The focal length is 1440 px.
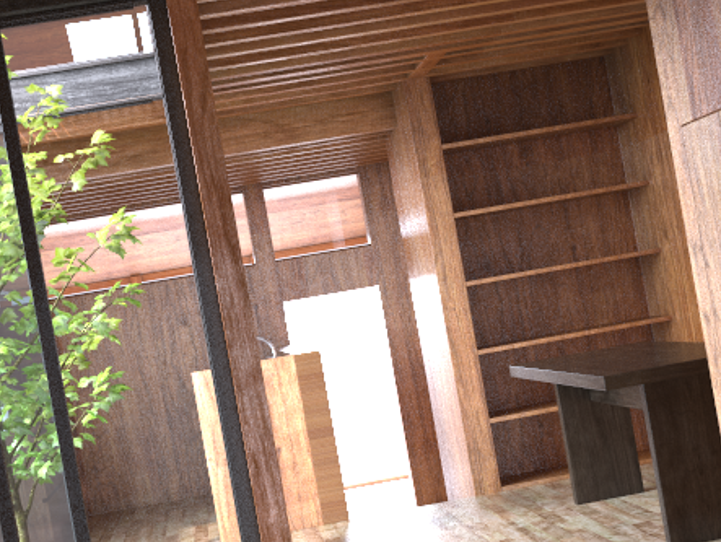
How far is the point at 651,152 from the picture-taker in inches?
310

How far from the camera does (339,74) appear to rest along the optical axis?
23.8 ft

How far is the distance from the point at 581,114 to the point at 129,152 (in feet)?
8.52

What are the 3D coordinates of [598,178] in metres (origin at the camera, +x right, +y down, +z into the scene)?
(1.37, -0.53, 8.37)

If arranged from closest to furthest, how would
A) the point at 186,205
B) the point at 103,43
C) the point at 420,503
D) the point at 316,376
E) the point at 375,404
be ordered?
the point at 186,205
the point at 103,43
the point at 316,376
the point at 420,503
the point at 375,404

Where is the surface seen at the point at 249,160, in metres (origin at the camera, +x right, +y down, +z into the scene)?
(-0.67, -0.66, 8.71)

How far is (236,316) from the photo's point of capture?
15.8 ft

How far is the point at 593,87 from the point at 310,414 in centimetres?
252

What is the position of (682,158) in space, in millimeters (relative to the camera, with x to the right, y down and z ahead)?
(1116, -388, 5031)

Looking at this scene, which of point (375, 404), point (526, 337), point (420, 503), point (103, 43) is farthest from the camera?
point (375, 404)

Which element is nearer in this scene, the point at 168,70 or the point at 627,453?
the point at 168,70

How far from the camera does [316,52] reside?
654 cm

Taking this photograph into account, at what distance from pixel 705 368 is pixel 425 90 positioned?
114 inches

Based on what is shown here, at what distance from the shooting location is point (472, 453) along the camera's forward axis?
25.7 ft

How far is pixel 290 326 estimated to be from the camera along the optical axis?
40.9ft

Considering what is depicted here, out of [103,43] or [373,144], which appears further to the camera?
[373,144]

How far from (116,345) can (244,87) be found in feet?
11.4

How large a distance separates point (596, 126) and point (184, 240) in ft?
11.1

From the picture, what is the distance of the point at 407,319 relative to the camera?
10348 mm

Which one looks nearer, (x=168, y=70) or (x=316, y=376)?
(x=168, y=70)

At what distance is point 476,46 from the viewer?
7.15m

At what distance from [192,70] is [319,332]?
306 inches

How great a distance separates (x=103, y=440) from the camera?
397 inches
